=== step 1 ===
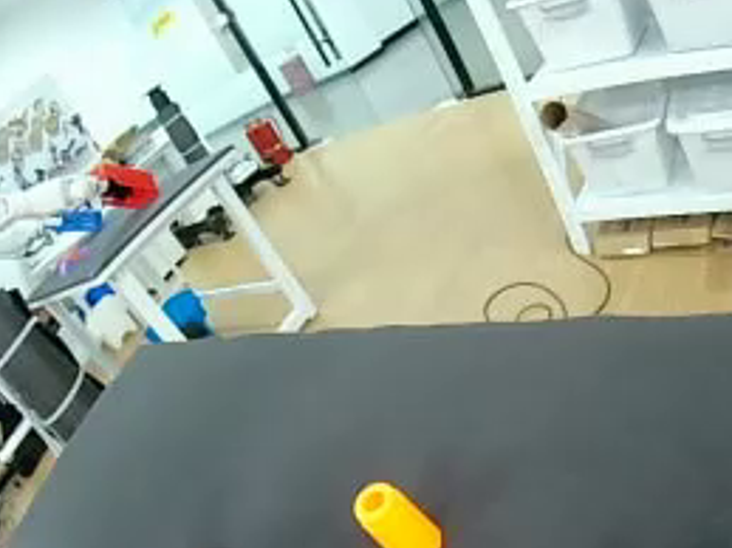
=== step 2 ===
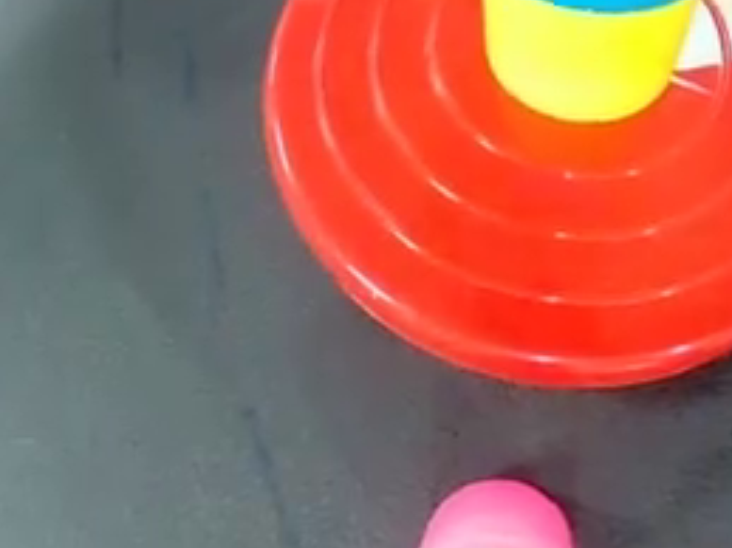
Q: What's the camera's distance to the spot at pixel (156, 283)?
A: 0.6 feet.
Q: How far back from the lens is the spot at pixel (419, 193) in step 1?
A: Looks like 9.4 feet.
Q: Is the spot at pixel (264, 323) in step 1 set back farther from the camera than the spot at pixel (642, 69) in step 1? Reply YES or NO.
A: YES
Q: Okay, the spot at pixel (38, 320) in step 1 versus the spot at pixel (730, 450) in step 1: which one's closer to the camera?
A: The spot at pixel (730, 450) in step 1 is nearer the lens.
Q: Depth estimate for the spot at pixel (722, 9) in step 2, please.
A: Close to 0.4 feet.
